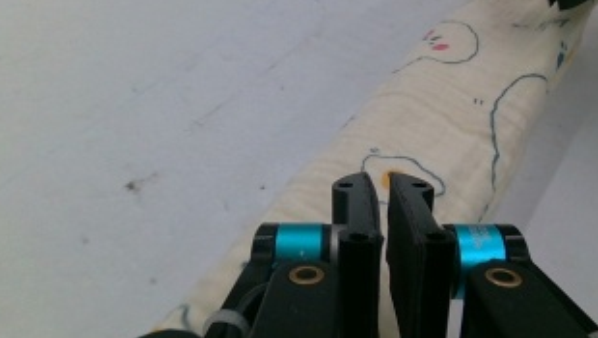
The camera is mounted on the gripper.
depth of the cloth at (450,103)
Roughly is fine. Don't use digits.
one hundred eighty-six millimetres
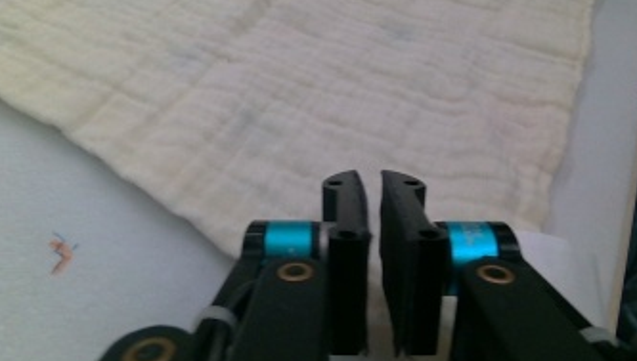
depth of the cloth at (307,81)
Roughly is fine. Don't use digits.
one hundred sixty-nine millimetres
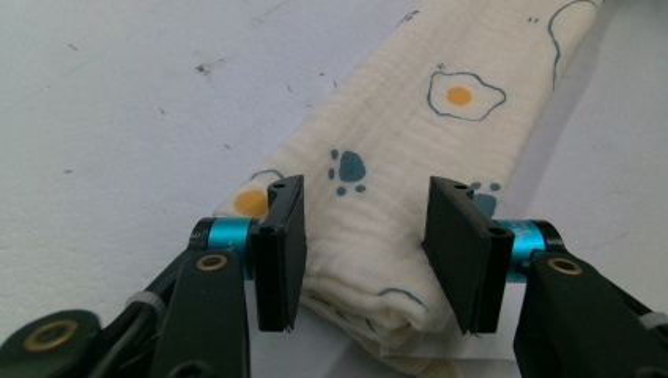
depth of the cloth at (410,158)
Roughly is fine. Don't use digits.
one hundred seventeen millimetres
